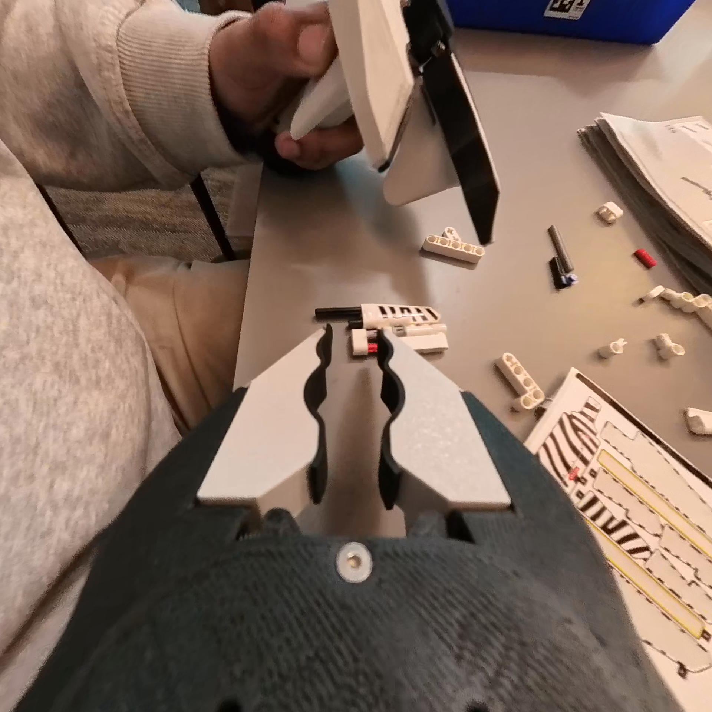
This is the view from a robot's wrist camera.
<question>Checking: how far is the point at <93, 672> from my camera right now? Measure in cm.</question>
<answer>I'd estimate 3.9 cm.</answer>
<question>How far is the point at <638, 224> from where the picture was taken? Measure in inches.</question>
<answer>9.1 in from the camera.</answer>
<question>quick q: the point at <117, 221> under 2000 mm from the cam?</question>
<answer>yes</answer>
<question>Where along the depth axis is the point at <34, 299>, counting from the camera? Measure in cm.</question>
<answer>Estimated at 14.1 cm.</answer>
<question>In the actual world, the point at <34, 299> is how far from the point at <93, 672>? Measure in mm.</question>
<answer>They're about 169 mm apart.</answer>
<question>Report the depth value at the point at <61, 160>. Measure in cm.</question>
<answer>20.2 cm.</answer>
